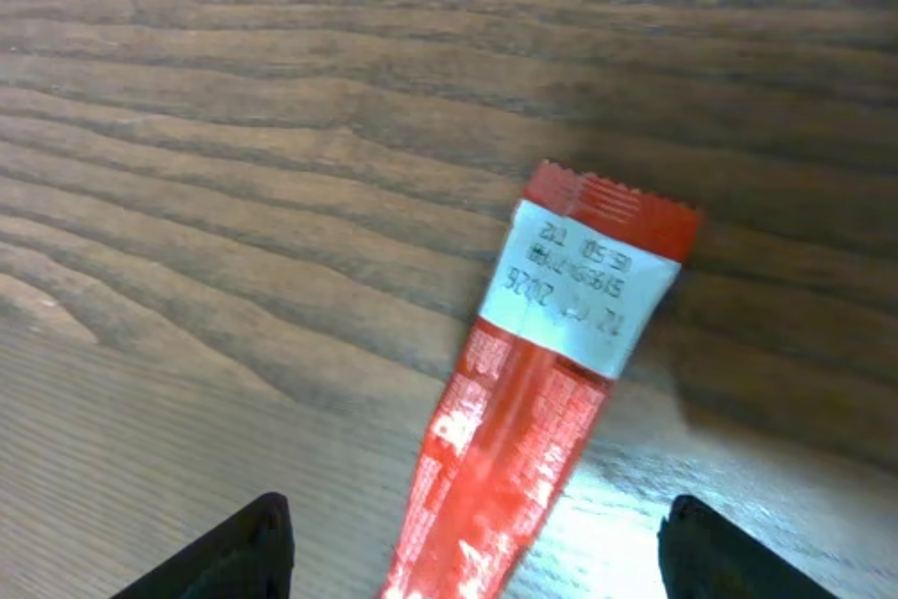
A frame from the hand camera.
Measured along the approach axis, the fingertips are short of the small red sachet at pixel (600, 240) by 3.6 centimeters.
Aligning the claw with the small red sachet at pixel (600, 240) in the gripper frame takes 2.5 centimeters right and 3.7 centimeters up.
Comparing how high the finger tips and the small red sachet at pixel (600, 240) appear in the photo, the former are lower.
